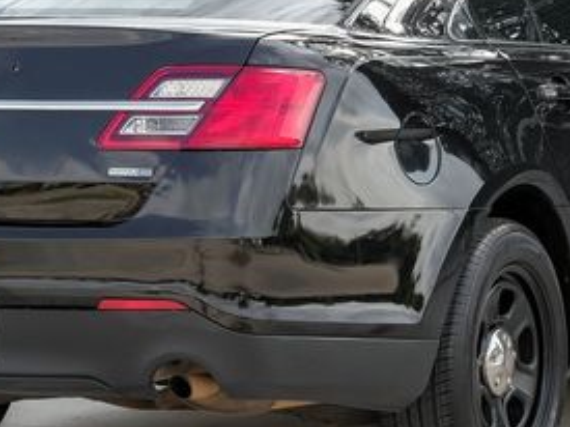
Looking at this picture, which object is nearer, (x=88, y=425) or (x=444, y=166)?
(x=444, y=166)

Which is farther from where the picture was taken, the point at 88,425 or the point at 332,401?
the point at 88,425

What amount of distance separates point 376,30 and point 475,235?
0.59 meters

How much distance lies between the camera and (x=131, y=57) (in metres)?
5.80

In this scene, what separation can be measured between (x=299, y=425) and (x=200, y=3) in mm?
1843

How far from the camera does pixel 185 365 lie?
226 inches

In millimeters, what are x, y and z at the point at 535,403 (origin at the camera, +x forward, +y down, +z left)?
(6575, 518, -684)

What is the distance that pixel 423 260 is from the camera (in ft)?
19.6

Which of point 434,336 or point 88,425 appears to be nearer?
point 434,336

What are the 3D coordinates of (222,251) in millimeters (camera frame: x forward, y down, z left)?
(5684, 90, 147)

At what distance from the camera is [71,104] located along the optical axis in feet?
19.0

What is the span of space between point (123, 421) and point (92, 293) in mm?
2218

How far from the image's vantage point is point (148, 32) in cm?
584

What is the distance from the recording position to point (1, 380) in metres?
5.85

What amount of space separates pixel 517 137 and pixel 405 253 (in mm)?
662

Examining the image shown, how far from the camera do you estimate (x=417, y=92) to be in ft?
19.9

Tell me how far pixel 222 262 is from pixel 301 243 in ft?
0.68

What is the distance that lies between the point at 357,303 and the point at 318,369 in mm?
193

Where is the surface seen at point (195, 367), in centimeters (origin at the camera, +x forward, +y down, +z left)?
(574, 37, 21)

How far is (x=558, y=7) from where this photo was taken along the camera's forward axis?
23.5 ft

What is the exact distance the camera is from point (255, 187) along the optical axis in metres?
5.70
